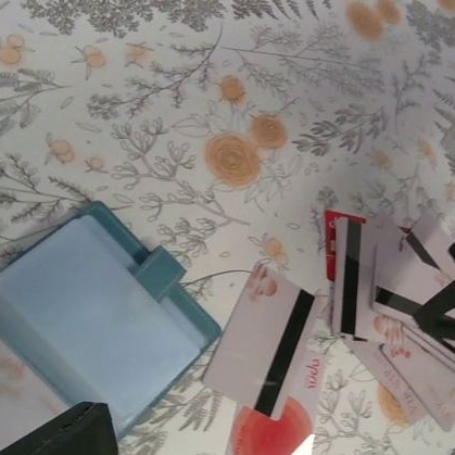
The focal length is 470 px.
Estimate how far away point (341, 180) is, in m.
0.363
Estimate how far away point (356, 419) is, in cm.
31.2
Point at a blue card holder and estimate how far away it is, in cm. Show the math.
Location: (163, 310)
Endpoints: (35, 245), (173, 384)
Apparent size = √((173 - 35)² + (384 - 245)²) = 196 px
Physical size ≈ 9.8 cm
Distance = focal length · physical size / apparent size = 470 · 9.8 / 196 = 23.5 cm
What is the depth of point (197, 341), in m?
0.257
